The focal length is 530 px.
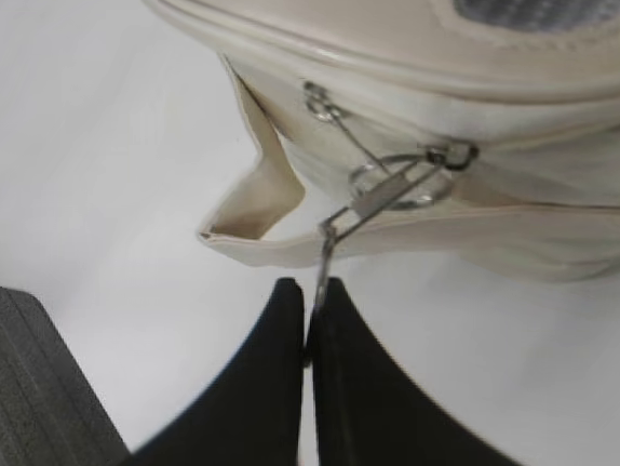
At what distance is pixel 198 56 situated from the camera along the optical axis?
295mm

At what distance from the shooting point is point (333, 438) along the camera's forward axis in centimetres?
6.6

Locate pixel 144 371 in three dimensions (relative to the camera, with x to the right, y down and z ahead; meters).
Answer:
(-0.078, 0.065, 0.255)

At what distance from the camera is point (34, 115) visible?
1.130 ft

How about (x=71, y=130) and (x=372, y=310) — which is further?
(x=71, y=130)

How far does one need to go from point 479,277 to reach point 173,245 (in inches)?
5.86

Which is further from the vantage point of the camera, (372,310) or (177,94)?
(177,94)

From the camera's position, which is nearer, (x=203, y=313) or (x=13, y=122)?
(x=203, y=313)

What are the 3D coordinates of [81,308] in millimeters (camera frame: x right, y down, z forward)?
(-120, 40, 283)

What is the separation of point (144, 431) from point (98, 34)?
0.797ft

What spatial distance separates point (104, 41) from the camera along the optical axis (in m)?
0.334

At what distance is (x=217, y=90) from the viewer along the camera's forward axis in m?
0.282

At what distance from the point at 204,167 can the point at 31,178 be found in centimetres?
13.0

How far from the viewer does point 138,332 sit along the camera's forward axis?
0.862 feet

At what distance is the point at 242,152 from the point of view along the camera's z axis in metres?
0.263

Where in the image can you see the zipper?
(450, 155)

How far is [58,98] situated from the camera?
0.339 meters
